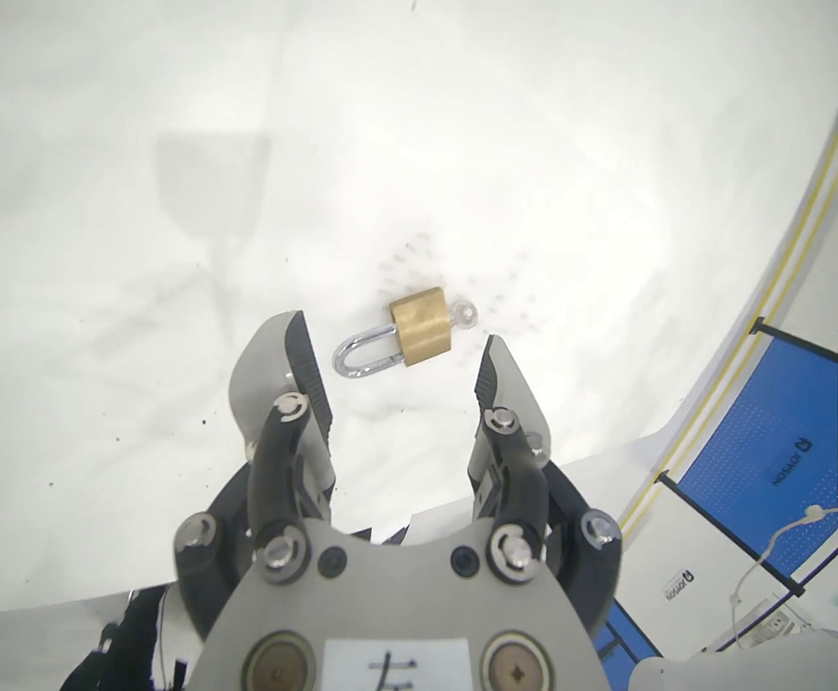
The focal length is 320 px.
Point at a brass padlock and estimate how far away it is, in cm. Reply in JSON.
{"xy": [423, 320], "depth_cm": 18.5}
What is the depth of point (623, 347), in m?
0.315
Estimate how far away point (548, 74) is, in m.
0.156
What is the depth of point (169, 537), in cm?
22.2
